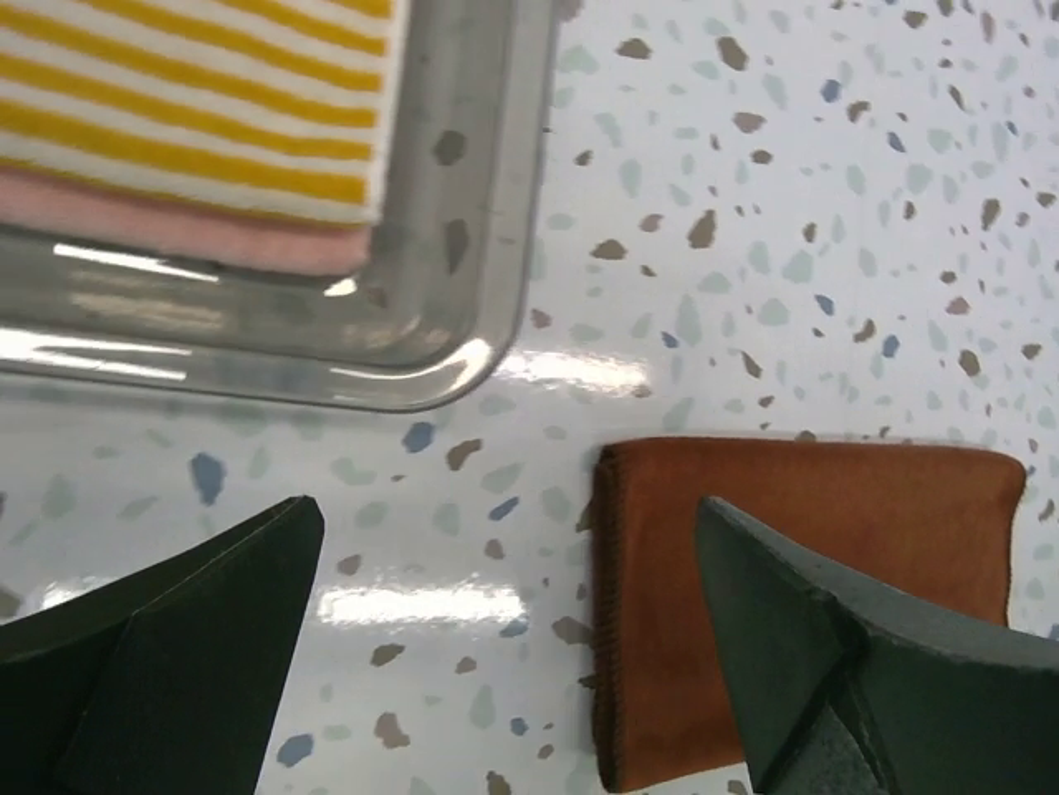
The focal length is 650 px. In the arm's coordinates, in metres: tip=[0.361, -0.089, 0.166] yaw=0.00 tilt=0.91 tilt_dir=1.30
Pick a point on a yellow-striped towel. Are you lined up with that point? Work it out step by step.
Yellow-striped towel: pixel (240, 106)
Spot straight below the gripper: (408, 463)
Error right in the picture ≈ -0.067 m
Error up in the picture ≈ 0.130 m
Picture right, in the arm's axes = (cos(yaw), sin(yaw)) = (cos(0.00), sin(0.00)) = (1.000, 0.000)
Picture up, in the arm's axes = (-sin(yaw), cos(yaw)) = (0.000, 1.000)
Move = error right × picture right + error up × picture up = -0.067 × (1.000, 0.000) + 0.130 × (0.000, 1.000) = (-0.067, 0.130) m
Target = tip + move = (0.361, -0.089) + (-0.067, 0.130) = (0.294, 0.041) m
Distance to move = √((-0.067)² + 0.130²) = 0.146 m
Lined up (within 0.02 m)? 0.146 ≥ 0.02, so no
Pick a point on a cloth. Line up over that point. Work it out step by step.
Cloth: pixel (38, 202)
Spot straight below the gripper: (408, 463)
Error right in the picture ≈ -0.131 m
Error up in the picture ≈ 0.093 m
Picture right, in the arm's axes = (cos(yaw), sin(yaw)) = (cos(0.00), sin(0.00)) = (1.000, 0.000)
Picture up, in the arm's axes = (-sin(yaw), cos(yaw)) = (0.000, 1.000)
Move = error right × picture right + error up × picture up = -0.131 × (1.000, 0.000) + 0.093 × (0.000, 1.000) = (-0.131, 0.093) m
Target = tip + move = (0.361, -0.089) + (-0.131, 0.093) = (0.230, 0.004) m
Distance to move = √((-0.131)² + 0.093²) = 0.161 m
Lined up before moving (within 0.02 m)? 0.161 ≥ 0.02, so no
